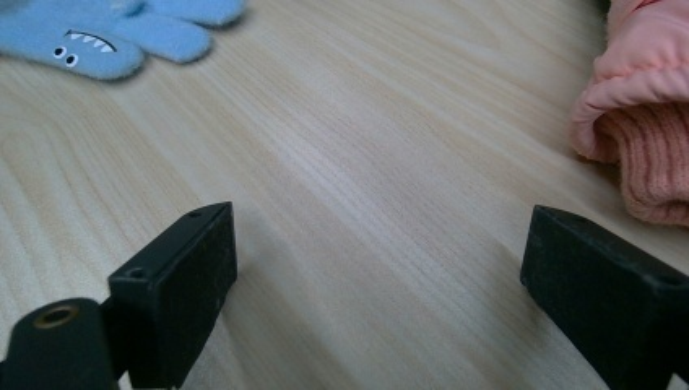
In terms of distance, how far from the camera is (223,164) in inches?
4.74

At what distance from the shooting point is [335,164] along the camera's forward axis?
0.395 ft

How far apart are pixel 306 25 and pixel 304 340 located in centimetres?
13.0

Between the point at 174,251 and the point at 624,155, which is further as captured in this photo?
the point at 624,155

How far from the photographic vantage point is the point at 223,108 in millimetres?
132

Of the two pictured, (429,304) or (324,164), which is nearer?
(429,304)

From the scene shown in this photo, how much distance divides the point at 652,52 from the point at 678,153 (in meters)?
0.026

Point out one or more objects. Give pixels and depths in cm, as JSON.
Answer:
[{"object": "pink padded glove", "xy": [641, 138], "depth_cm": 9.4}]

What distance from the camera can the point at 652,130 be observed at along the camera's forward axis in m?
0.091

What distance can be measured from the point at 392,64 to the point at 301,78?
38 mm

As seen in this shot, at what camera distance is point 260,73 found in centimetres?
14.1

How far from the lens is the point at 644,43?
0.087 meters

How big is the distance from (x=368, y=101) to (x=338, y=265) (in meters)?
0.065

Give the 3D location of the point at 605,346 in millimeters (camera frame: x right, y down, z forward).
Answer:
(47, 28, 63)

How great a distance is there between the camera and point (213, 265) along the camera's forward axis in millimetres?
74

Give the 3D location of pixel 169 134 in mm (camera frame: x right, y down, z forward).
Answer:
(-63, -22, 127)

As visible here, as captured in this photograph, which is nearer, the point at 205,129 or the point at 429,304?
the point at 429,304

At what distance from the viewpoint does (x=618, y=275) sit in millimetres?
61
